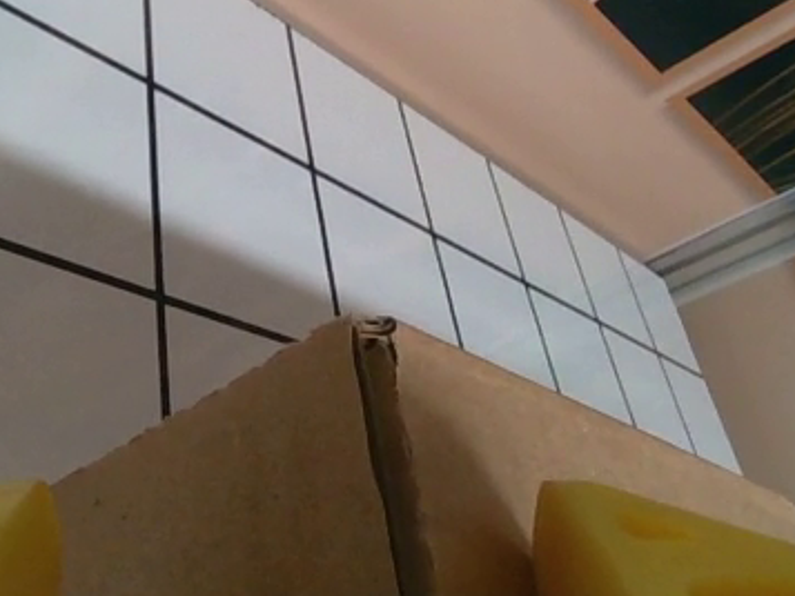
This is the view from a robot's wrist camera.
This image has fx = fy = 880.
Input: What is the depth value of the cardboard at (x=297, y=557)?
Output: about 9.3 cm
